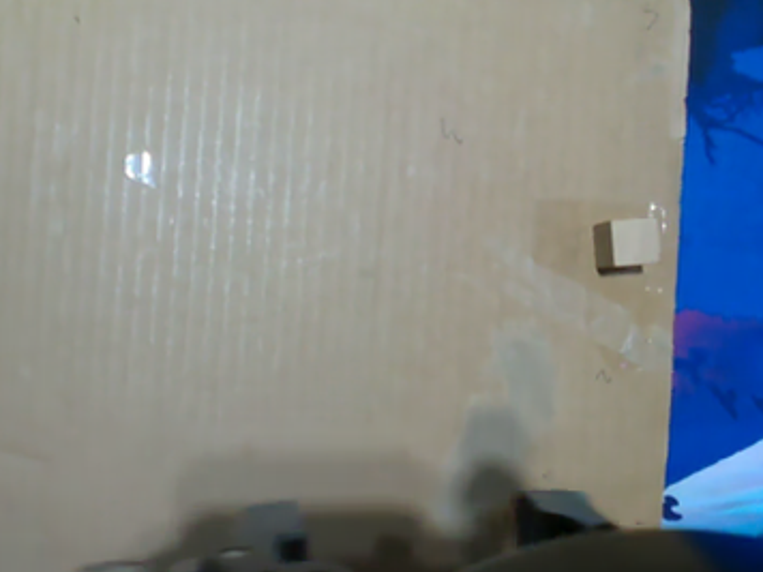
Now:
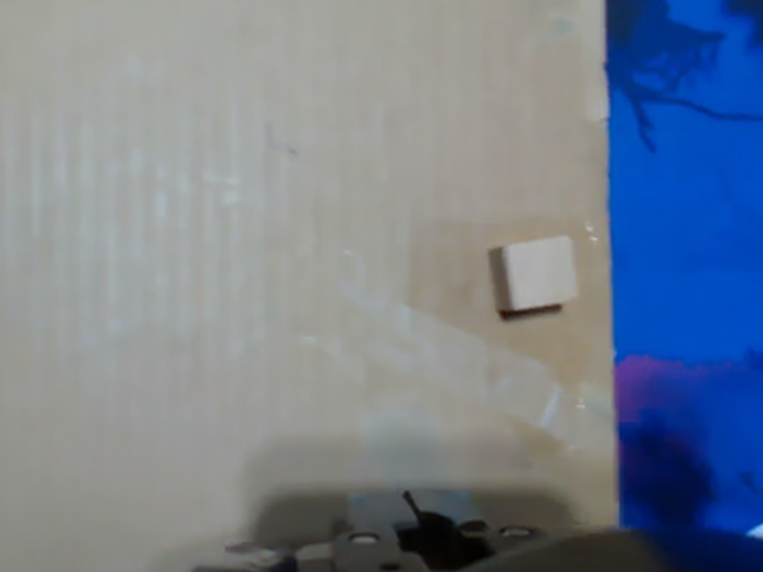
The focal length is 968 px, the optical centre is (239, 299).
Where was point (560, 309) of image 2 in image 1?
[641, 270]
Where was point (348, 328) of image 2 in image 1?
[488, 271]
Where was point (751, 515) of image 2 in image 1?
[759, 429]
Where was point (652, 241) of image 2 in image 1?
[709, 228]
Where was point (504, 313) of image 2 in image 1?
[601, 270]
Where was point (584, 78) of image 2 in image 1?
[670, 106]
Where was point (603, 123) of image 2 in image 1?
[681, 140]
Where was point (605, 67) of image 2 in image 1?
[685, 100]
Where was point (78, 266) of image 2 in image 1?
[298, 210]
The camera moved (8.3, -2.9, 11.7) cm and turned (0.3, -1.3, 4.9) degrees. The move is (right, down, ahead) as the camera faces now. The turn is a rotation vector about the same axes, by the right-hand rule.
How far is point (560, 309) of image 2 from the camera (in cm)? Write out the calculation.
Match in image 1: (641, 270)
Lens distortion: small
Corrected for the turn = (641, 270) rotated by (-0.3, 1.3, -4.9) degrees = (663, 239)
Disparity in x = 663 - 560 = 103 px
Pixels from centre = 663 - 239 = 424 px
Depth = (focal length · move right - pixels from centre · move ahead) / disparity = (968 · 8.3 - 424 · 11.7) / 103 = (8034.4 - 4960.8) / 103 = 3073.6 / 103 = 29.8 cm
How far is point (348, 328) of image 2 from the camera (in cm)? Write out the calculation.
Match in image 1: (488, 271)
Lens distortion: small
Corrected for the turn = (488, 271) rotated by (-0.3, 1.3, -4.9) degrees = (508, 254)
Disparity in x = 508 - 348 = 160 px
Pixels from centre = 508 - 239 = 269 px
Depth = (focal length · move right - pixels from centre · move ahead) / disparity = (968 · 8.3 - 269 · 11.7) / 160 = (8034.4 - 3147.3) / 160 = 4887.1 / 160 = 30.5 cm
